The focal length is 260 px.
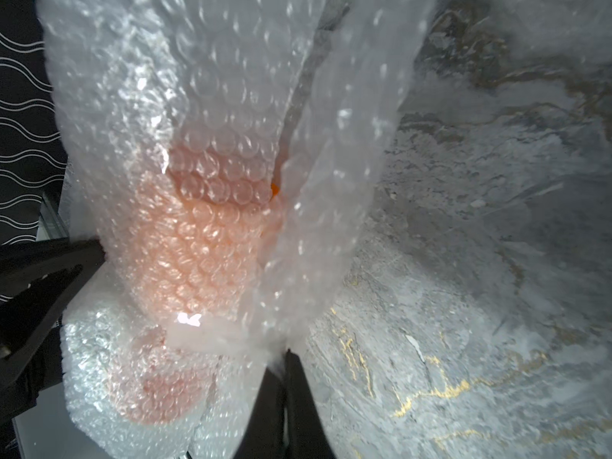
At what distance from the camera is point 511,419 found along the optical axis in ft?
0.425

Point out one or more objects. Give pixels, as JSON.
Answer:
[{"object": "orange goblet", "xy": [202, 254]}]

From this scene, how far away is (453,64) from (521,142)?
5.0 cm

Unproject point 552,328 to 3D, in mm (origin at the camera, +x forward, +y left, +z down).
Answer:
(122, -109, 41)

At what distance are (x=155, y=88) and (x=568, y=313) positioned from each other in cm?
17.8

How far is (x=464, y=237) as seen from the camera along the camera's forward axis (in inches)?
5.36

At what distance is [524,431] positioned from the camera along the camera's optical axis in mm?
128

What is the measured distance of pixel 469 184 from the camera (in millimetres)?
135

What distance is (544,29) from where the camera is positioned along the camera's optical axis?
0.120 m

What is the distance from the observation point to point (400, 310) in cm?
15.2

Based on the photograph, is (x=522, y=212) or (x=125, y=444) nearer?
(x=522, y=212)

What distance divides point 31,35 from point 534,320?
0.613 m

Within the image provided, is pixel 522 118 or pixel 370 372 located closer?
pixel 522 118

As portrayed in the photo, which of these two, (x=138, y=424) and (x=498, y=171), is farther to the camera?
(x=138, y=424)

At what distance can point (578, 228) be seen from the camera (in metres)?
0.117

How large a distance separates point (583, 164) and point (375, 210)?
3.46 inches

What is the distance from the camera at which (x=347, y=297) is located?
0.167 metres

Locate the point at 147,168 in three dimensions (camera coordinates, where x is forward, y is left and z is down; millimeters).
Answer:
(80, 52, -19)
